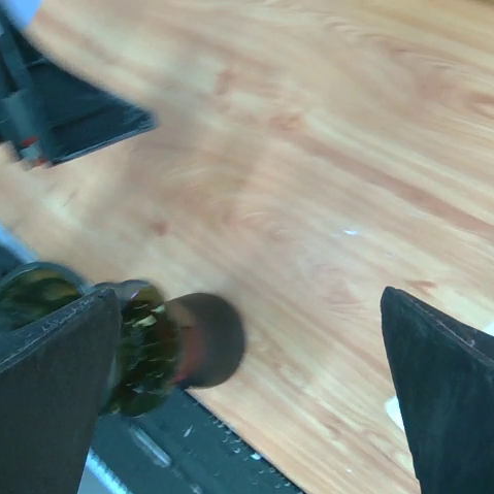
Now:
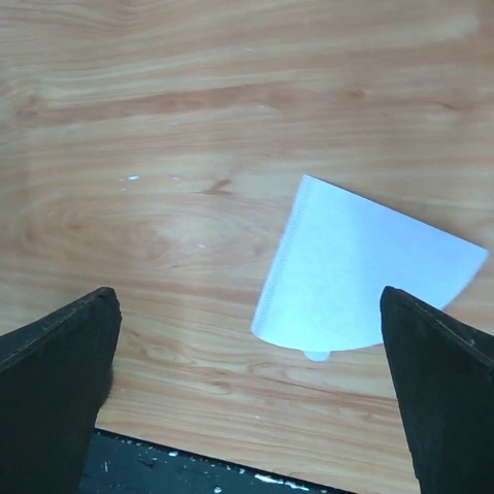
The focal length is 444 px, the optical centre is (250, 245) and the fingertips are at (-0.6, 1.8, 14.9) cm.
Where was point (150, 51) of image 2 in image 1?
[423, 147]
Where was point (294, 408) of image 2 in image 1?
[386, 483]
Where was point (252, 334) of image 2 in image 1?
[383, 408]
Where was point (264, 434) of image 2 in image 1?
[347, 487]
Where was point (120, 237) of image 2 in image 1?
[310, 269]
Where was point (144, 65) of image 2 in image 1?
[412, 155]
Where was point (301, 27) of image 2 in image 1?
out of view
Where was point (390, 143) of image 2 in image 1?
out of view
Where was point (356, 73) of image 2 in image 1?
out of view
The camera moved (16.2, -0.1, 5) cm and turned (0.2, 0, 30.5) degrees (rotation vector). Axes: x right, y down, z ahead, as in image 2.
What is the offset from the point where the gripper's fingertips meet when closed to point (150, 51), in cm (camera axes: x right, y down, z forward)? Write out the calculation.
In image 1: (423, 147)
Lens distortion: small
With the camera's turn undone = (423, 147) rotated by (-0.2, 0, -30.5) degrees = (350, 74)
Shift in x = 350 - 150 = 200 px
Pixels from centre = 350 - 250 = 100 px
Depth = (focal length * move right - pixels from centre * move ahead) / shift = (444 * 16.2 - 100 * 5) / 200 = (7192.8 - 500) / 200 = 6692.8 / 200 = 33.5 cm
Right of the camera ≈ -7.6 cm
Down from the camera ≈ -14.8 cm
From the fingertips = (right, down, depth) - fingertips = (-7.6, -14.8, 33.5) - (-0.6, 1.8, 14.9) = (-7.0, -16.6, 18.6) cm
Would closing now pinch that exact spot? no
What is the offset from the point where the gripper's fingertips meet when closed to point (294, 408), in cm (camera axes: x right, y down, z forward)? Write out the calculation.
In image 1: (386, 483)
Lens distortion: small
With the camera's turn undone = (386, 483) rotated by (-0.2, 0, -30.5) degrees = (489, 383)
Shift in x = 489 - 294 = 195 px
Pixels from centre = 489 - 250 = 239 px
Depth = (focal length * move right - pixels from centre * move ahead) / shift = (444 * 16.2 - 239 * 5) / 195 = (7192.8 - 1195) / 195 = 5997.8 / 195 = 30.8 cm
Right of the camera = (x - centre x) * depth / focal length = (294 - 250) * 30.8 / 444 = 3.1 cm
Down from the camera = (y - centre y) * depth / focal length = (408 - 245) * 30.8 / 444 = 11.3 cm
From the fingertips = (right, down, depth) - fingertips = (3.1, 11.3, 30.8) - (-0.6, 1.8, 14.9) = (3.7, 9.5, 15.9) cm
Would closing now pinch that exact spot? no
